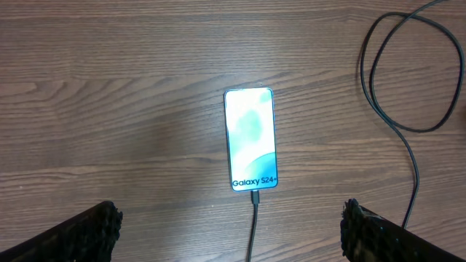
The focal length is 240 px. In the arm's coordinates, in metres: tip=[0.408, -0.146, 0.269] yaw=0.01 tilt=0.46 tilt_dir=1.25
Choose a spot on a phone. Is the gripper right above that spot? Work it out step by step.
Phone: pixel (250, 118)
Where the gripper would land: (204, 149)
Error right in the image ≈ 0.069 m
Error up in the image ≈ 0.047 m
Image right, in the arm's axes = (cos(yaw), sin(yaw)) = (cos(0.01), sin(0.01)) = (1.000, 0.010)
Image up, in the arm's axes = (-sin(yaw), cos(yaw)) = (-0.010, 1.000)
Move = error right * image right + error up * image up = 0.069 * (1.000, 0.010) + 0.047 * (-0.010, 1.000) = (0.069, 0.048) m
Target = tip + move = (0.408, -0.146) + (0.069, 0.048) = (0.477, -0.098) m
Length of the move = sqrt(0.069^2 + 0.048^2) = 0.084 m
Lined up (within 0.02 m)? 0.084 >= 0.02, so no
